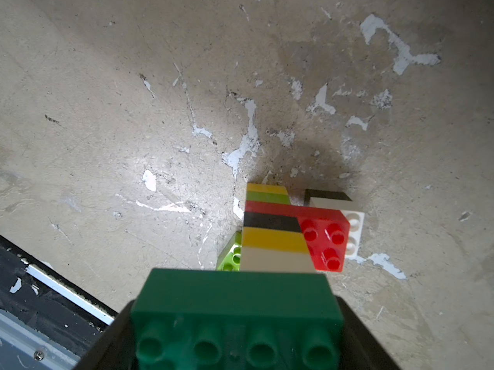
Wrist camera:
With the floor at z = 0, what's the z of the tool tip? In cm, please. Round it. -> 13 cm
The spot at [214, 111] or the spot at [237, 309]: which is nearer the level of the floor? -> The spot at [214, 111]
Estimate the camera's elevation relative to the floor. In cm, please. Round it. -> 21 cm
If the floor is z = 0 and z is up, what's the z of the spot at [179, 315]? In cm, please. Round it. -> 14 cm
